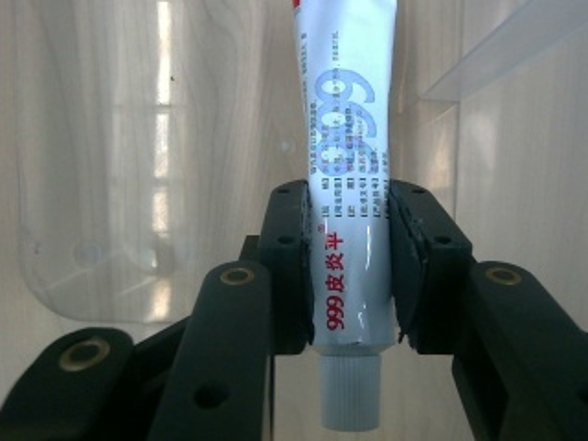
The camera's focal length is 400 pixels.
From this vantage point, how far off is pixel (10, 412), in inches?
2.1 inches or so.
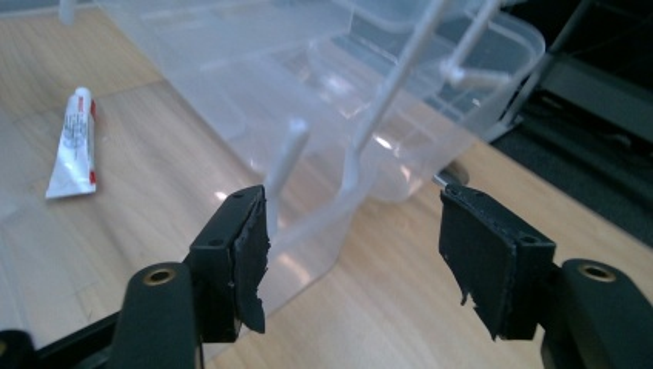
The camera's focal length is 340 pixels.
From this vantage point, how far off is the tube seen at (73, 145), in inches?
11.4 inches or so.
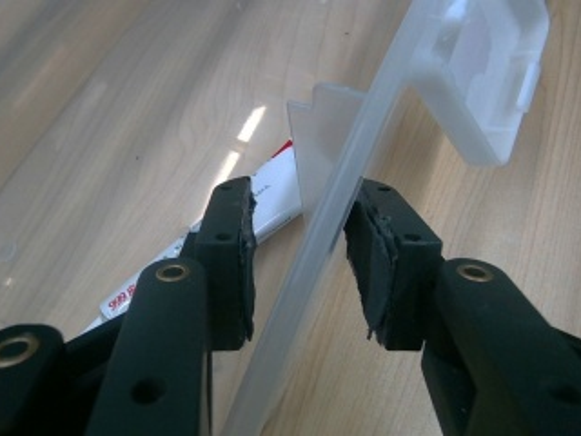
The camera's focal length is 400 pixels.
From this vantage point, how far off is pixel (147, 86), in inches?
8.7 inches or so.
